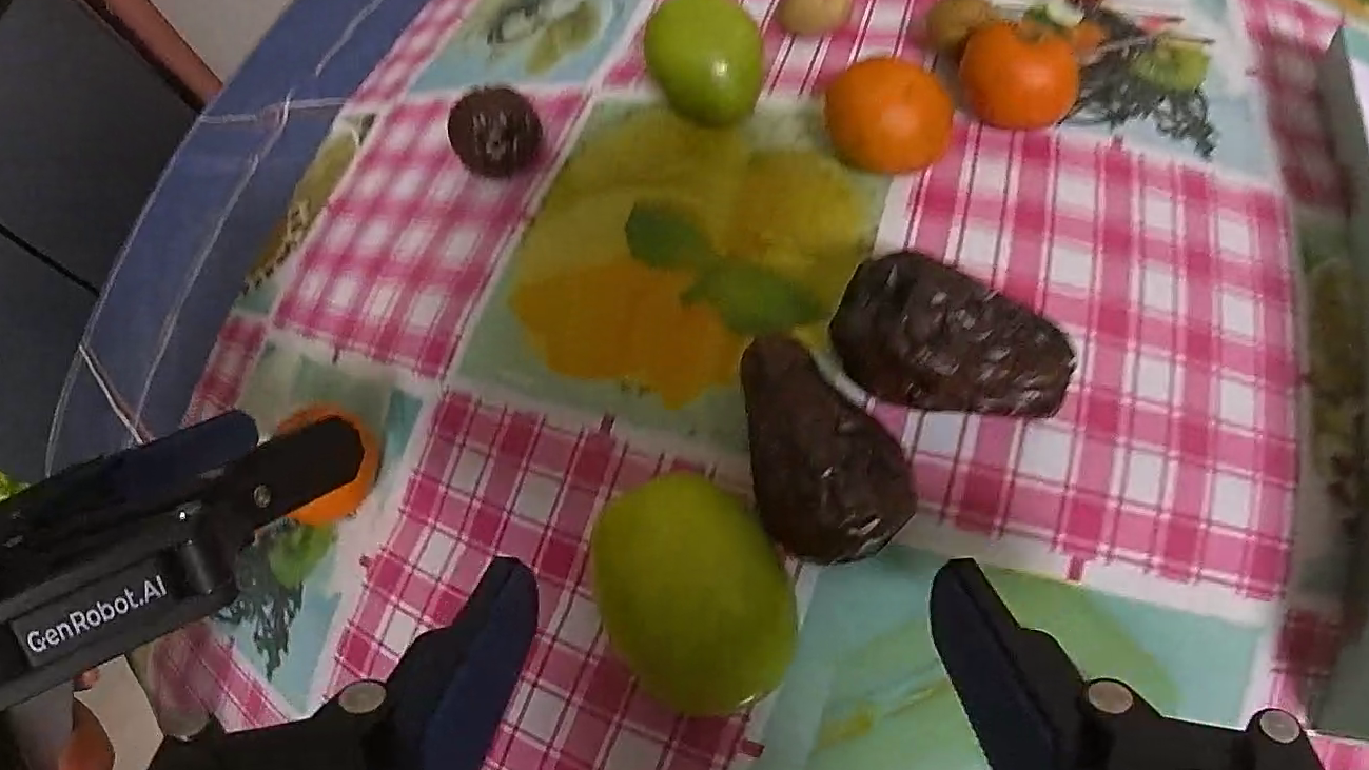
**From where this photo was taken, how far away is the green fruit located at x=687, y=575?**
Roughly 11.6 centimetres.

**I need the width of the green fruit located at x=687, y=575.**
Roughly 3.7 centimetres.

**How far does the camera sit from the small dark round fruit located at x=494, y=129?**
Roughly 19.3 centimetres.

